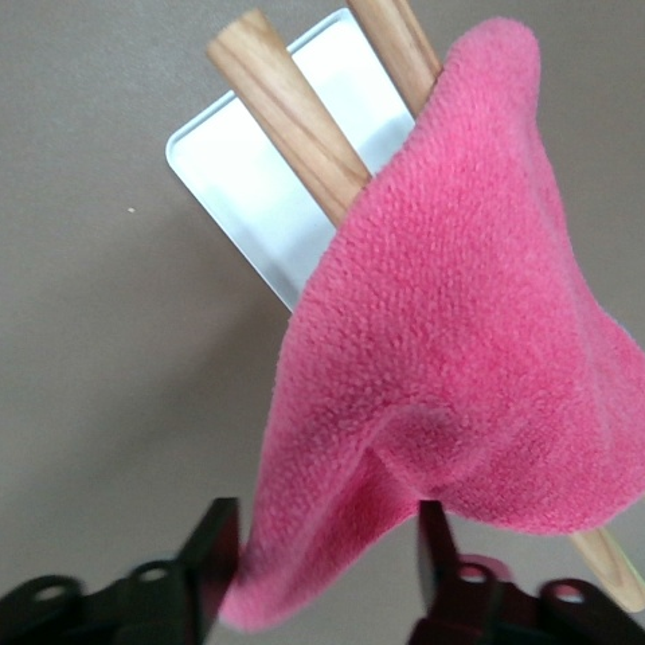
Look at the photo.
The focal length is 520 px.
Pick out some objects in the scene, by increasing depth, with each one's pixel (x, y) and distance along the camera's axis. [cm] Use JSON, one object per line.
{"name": "wooden stick", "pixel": [250, 54], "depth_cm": 10.3}
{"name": "wooden stick", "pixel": [405, 51], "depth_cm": 13.8}
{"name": "white rectangular tray", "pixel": [222, 155], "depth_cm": 22.6}

